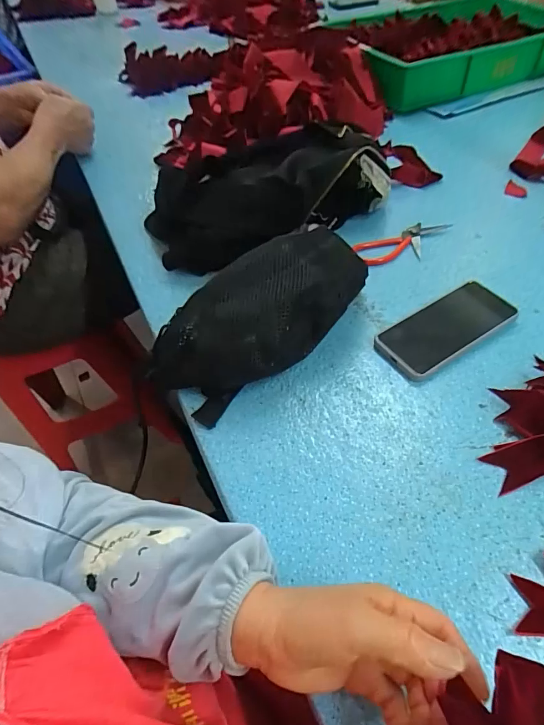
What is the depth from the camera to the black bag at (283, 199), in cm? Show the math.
Edge pixels: (146, 232), (387, 164)
Actual size parallel to the image plane ≈ 35.6 cm
Size in pixels = sqrt((387 - 146)^2 + (232 - 164)^2) = 250 px
Focal length ≈ 390 px
Depth = focal length * actual size / size in pixels = 390 * 35.6 / 250 = 55.5 cm
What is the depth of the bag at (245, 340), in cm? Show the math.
Edge pixels: (162, 389), (351, 247)
Actual size parallel to the image plane ≈ 25.6 cm
Size in pixels = sqrt((351 - 162)^2 + (389 - 247)^2) = 236 px
Depth = focal length * actual size / size in pixels = 390 * 25.6 / 236 = 42.3 cm
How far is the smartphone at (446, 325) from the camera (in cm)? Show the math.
Edge pixels: (391, 364), (496, 295)
Actual size parallel to the image plane ≈ 14.5 cm
Size in pixels = sqrt((496 - 391)^2 + (364 - 295)^2) = 126 px
Depth = focal length * actual size / size in pixels = 390 * 14.5 / 126 = 44.9 cm
